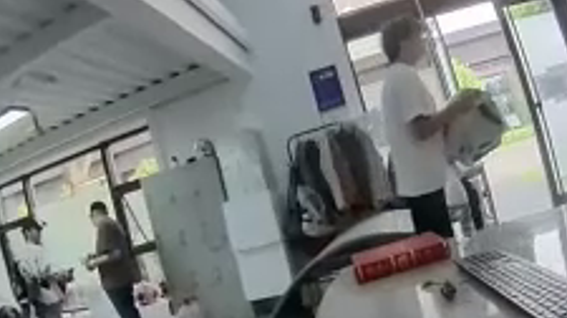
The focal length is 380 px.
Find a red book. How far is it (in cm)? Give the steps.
Location: (414, 251)
Endpoints: (356, 269), (445, 242)
Apparent size = sqrt((445 - 356)**2 + (269 - 242)**2) = 93 px
Actual size ~ 25.8 cm
Distance from the camera = focal length * actual size / apparent size = 380 * 25.8 / 93 = 105.4 cm
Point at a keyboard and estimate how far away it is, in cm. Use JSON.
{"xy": [538, 291], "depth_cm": 58.7}
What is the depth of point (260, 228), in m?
3.529
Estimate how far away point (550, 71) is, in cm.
373.8
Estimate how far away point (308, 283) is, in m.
2.812
